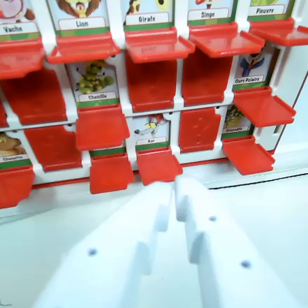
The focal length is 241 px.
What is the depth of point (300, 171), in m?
0.214
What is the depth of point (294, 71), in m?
0.146
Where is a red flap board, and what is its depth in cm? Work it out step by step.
Position in the image: (153, 85)
Endpoints: (128, 82), (176, 82)
Apparent span = 176 - 128 = 48 px
Real span ≈ 2.8 cm
Depth = focal length · real span / apparent span = 241 · 2.8 / 48 = 14.1 cm
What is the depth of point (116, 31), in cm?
11.6
